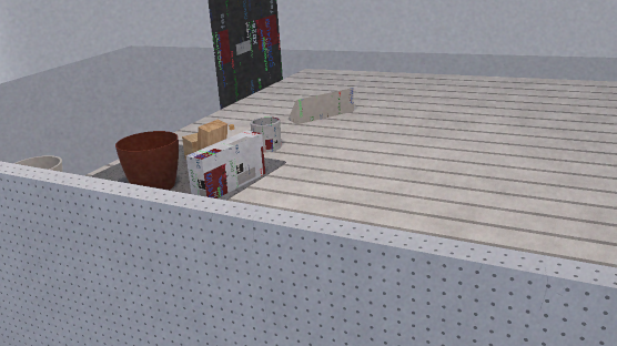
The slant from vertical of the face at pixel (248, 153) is 0°.
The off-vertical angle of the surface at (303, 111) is 0°.
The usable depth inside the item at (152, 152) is 7.3 cm.
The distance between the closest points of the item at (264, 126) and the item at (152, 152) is 16.0 cm.
